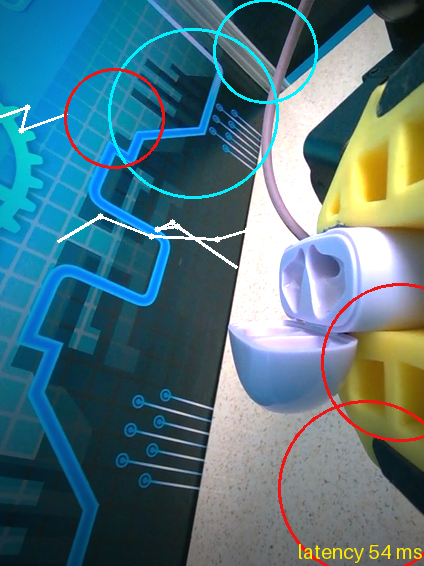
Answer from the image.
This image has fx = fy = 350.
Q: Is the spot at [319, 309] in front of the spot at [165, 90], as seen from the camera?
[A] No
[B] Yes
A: B
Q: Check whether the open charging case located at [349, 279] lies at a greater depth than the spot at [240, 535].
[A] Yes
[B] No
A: B
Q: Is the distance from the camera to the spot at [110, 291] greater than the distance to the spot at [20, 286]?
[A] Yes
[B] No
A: A
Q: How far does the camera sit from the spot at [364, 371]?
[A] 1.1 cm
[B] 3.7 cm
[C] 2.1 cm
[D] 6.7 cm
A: D
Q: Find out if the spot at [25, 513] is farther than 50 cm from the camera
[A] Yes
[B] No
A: B
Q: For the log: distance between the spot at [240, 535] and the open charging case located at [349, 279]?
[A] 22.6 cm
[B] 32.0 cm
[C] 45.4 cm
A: C
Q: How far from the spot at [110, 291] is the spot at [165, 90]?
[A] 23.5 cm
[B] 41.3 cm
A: B
